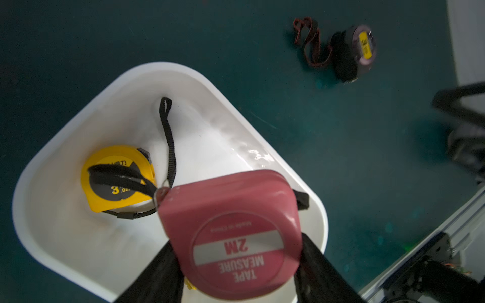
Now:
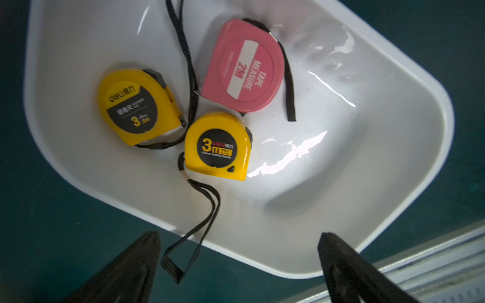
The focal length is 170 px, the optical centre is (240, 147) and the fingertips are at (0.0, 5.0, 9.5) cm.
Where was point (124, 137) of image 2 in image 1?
[93, 202]
